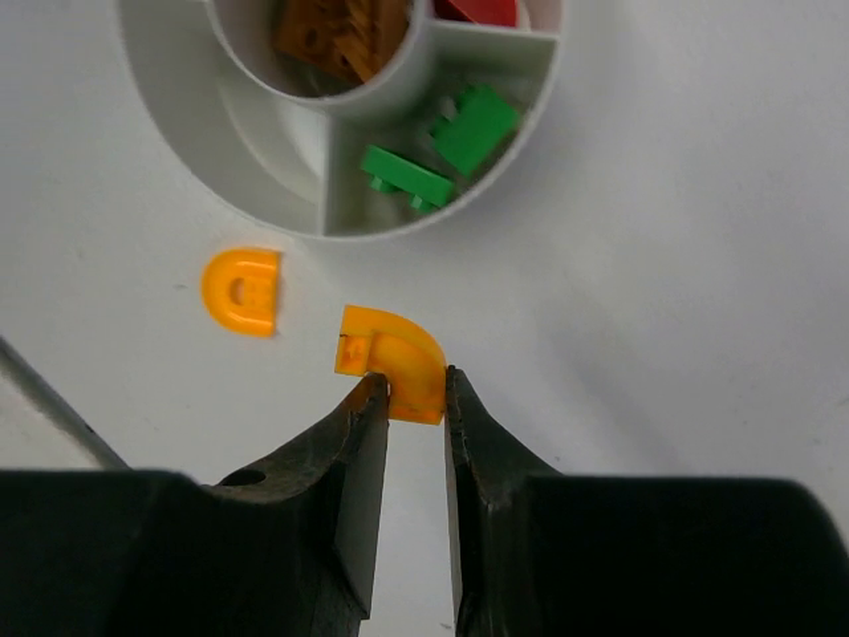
Input: Any idea how wide the greens is?
Output: 3.2cm
Input: Calculate the distance from the wedge @ [258, 293] to the greens @ [451, 140].
Output: 14.1cm
Input: Give the depth of the dish relative to the camera.
Output: 19.2cm
